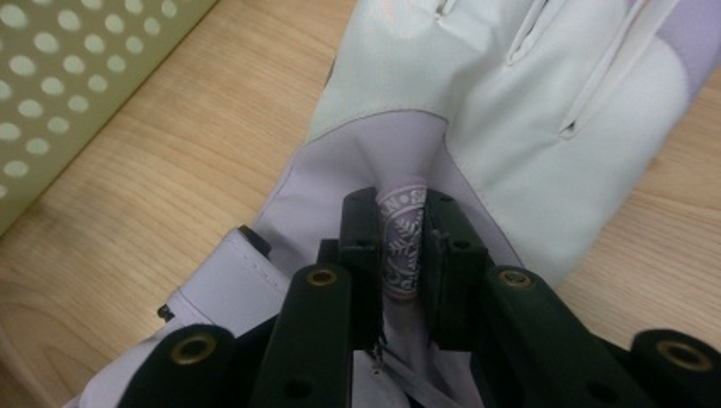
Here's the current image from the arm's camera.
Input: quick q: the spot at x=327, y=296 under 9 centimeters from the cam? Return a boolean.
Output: True
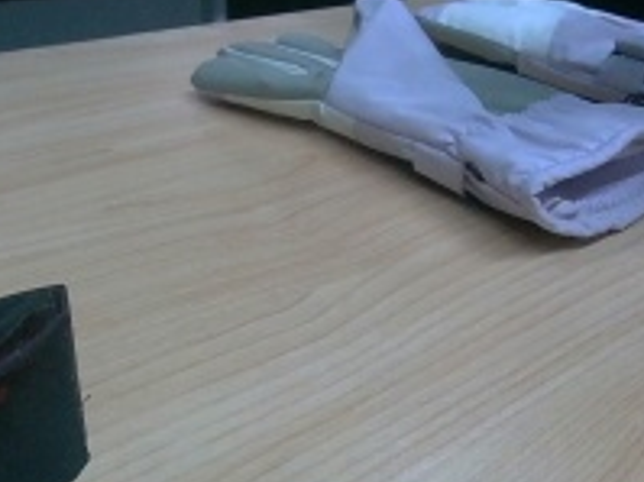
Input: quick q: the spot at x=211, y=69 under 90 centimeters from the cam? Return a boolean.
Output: True
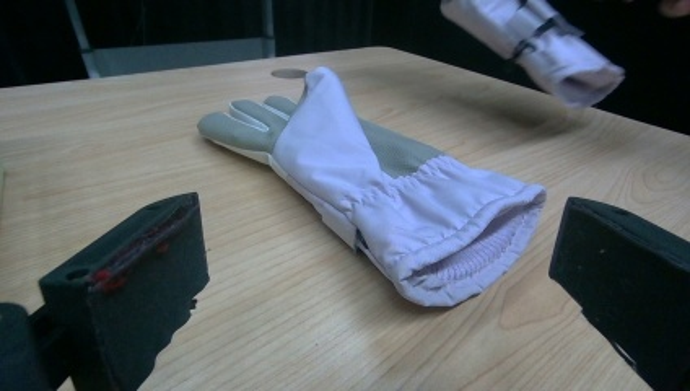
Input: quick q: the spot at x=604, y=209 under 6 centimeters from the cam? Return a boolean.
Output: False
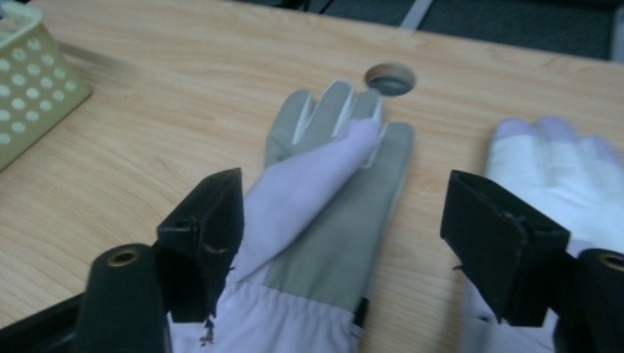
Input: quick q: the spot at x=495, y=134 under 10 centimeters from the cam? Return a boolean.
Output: False
